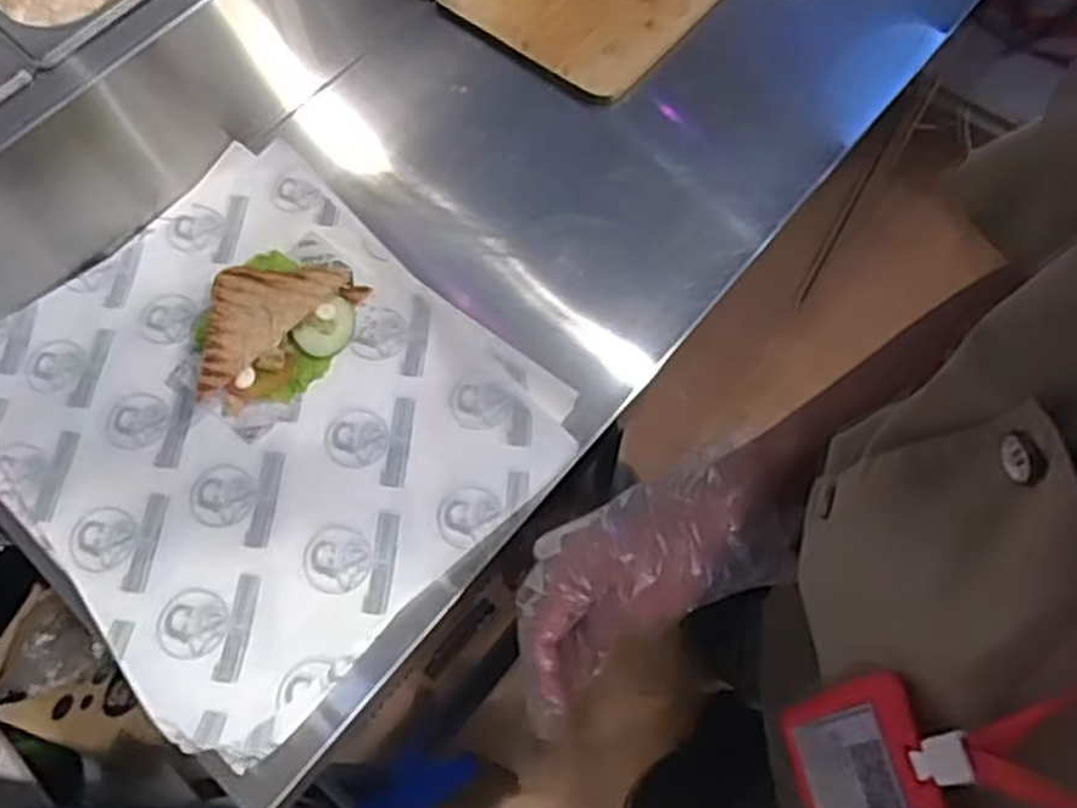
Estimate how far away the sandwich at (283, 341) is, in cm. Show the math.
Edge pixels: (197, 331), (355, 331)
Physical size ≈ 11.0 cm
Apparent size = 355 − 197 = 158 px
Focal length ≈ 870 px
Depth = focal length × physical size / apparent size = 870 × 11.0 / 158 = 60.6 cm
